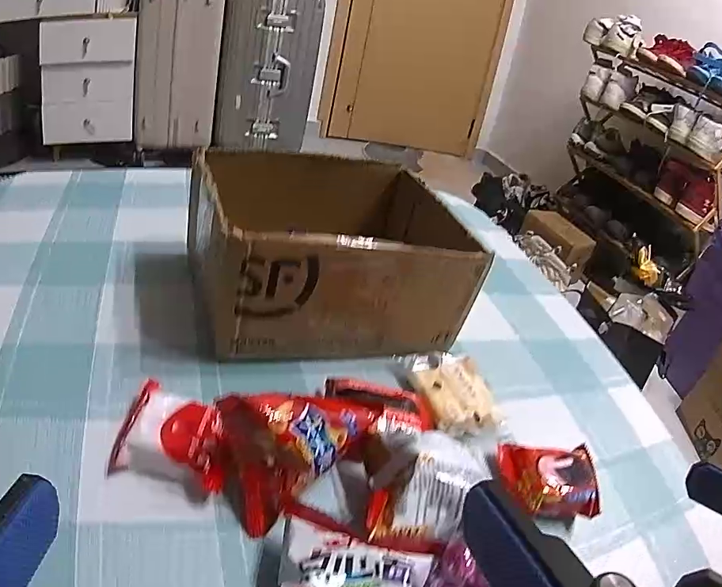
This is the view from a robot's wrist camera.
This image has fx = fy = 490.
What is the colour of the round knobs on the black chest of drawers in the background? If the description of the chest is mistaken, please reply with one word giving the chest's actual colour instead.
White

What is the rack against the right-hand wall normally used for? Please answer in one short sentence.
It is normally used for storing and organising shoes.

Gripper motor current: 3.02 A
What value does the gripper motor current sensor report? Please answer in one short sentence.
The gripper motor current sensor reports 3.02 A.

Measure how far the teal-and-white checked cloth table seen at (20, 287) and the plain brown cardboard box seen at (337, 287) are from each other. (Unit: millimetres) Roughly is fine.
about 322 mm

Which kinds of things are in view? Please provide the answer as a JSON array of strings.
["cardboard box", "packaged snacks", "table covering", "shoes", "shoe rack", "drawers", "door"]

